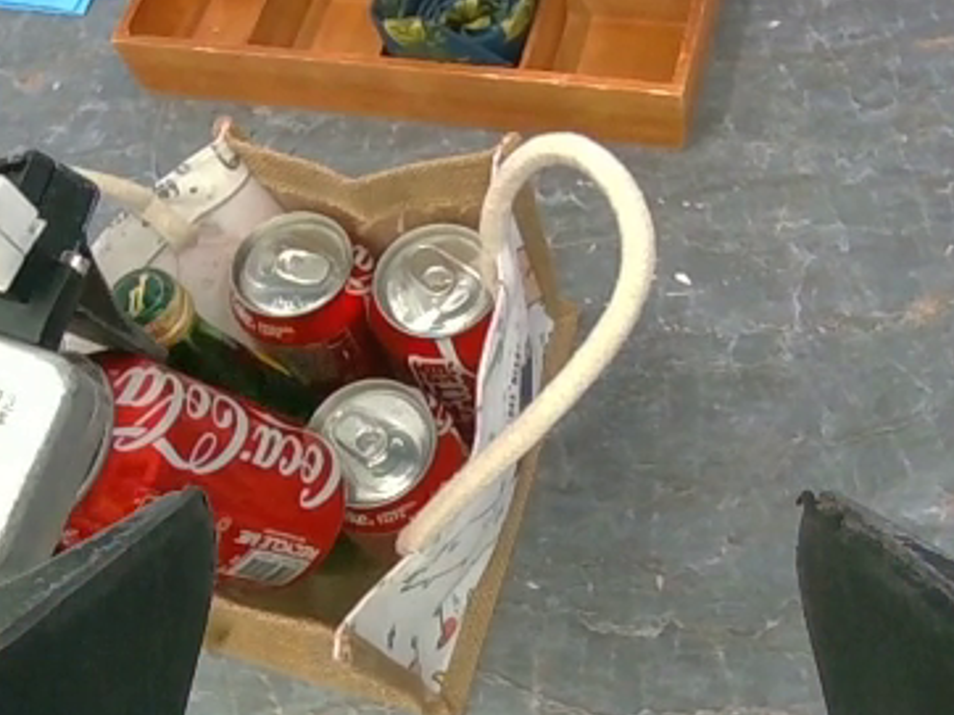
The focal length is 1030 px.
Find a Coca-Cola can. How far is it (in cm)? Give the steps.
Position in the image: (299, 273)
Opposite edges: (296, 215), (309, 383)
Size in pixels = √((309 - 296)² + (383 - 215)²) = 169 px
Physical size ≈ 7.4 cm
Distance = focal length · physical size / size in pixels = 1030 · 7.4 / 169 = 45.1 cm
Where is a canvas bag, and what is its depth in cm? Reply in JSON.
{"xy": [393, 637], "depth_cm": 38.0}
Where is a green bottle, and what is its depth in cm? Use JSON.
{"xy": [154, 299], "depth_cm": 37.0}
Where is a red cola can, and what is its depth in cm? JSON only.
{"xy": [270, 478], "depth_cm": 34.1}
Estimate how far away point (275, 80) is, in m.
0.606
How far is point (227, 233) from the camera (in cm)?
46.3
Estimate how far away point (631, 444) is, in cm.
50.8
